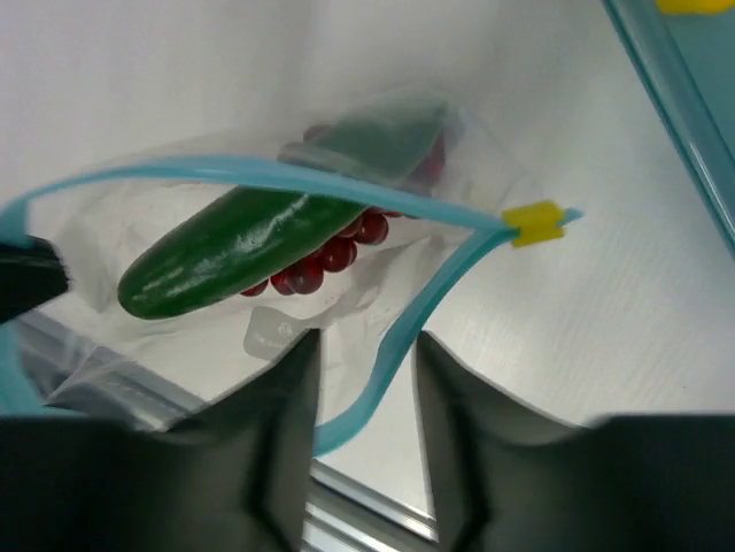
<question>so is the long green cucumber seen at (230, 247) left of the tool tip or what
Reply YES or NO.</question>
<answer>YES</answer>
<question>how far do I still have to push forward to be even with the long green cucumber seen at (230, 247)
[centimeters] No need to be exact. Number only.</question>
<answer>3</answer>
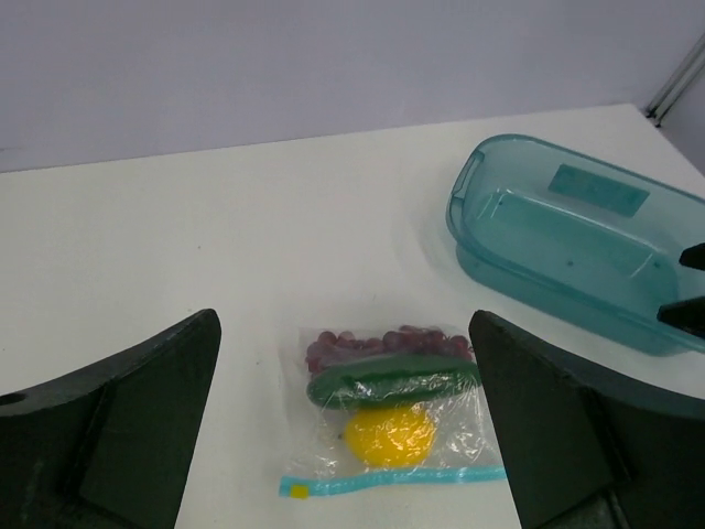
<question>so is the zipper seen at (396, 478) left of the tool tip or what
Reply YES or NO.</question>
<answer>NO</answer>
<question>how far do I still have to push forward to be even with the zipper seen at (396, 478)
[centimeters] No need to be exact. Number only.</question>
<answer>3</answer>
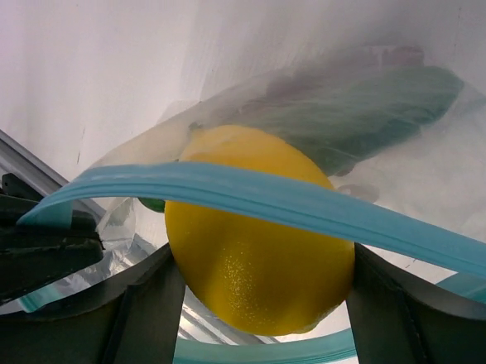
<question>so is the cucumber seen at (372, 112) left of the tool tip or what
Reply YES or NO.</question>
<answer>NO</answer>
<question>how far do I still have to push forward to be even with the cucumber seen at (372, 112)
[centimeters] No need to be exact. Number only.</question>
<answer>11</answer>
